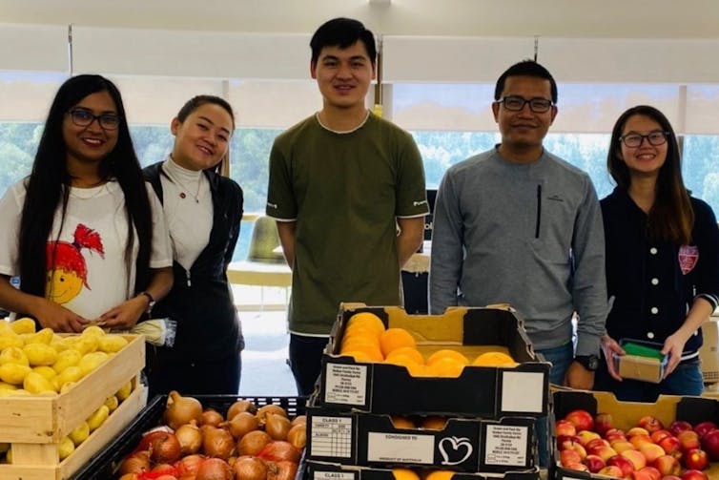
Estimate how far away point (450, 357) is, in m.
1.11
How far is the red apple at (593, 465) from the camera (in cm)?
124.1
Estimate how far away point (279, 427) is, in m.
1.35
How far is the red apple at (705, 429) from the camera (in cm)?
140.9
